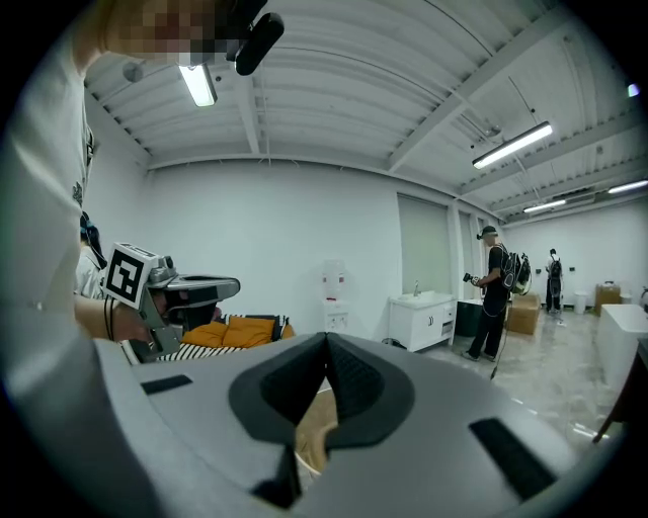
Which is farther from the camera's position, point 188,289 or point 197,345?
point 197,345

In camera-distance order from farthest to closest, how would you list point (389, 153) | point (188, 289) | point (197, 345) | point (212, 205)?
1. point (389, 153)
2. point (212, 205)
3. point (197, 345)
4. point (188, 289)

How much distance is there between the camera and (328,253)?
207.3 cm

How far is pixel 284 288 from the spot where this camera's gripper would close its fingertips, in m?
1.927

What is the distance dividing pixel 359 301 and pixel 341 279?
58.3 cm

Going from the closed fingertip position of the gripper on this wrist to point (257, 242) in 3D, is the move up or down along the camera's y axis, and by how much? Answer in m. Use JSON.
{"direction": "up", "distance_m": 0.274}

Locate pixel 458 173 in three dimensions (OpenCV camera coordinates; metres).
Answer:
(2.507, -1.640, 2.153)

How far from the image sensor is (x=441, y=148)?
1.662 m

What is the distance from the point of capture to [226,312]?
1741mm

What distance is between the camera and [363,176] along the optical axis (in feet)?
7.494

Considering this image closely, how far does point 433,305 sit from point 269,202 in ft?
8.718

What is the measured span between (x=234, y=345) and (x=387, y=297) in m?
2.136

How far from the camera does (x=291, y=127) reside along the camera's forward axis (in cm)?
157.2

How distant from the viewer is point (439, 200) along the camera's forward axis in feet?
8.990

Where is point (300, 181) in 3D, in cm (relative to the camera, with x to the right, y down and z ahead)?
(-38.4, -112.6, 205.9)

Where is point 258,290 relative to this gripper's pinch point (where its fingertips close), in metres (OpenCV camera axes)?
(-0.869, 0.355, 1.748)

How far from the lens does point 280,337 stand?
168.5 centimetres

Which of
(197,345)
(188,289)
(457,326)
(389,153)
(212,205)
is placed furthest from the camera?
(457,326)

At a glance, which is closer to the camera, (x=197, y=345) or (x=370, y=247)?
(x=197, y=345)

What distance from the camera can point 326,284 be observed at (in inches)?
70.64

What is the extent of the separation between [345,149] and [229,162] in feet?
5.796

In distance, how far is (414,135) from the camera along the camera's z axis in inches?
58.39

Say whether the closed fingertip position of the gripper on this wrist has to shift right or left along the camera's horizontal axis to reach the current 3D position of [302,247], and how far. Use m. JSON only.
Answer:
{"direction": "left", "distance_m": 0.318}

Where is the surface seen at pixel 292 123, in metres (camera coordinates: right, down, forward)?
(-0.430, -1.684, 1.510)

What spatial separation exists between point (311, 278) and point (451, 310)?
7.212ft

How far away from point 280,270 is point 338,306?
85.6cm

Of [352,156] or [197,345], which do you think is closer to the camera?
[197,345]
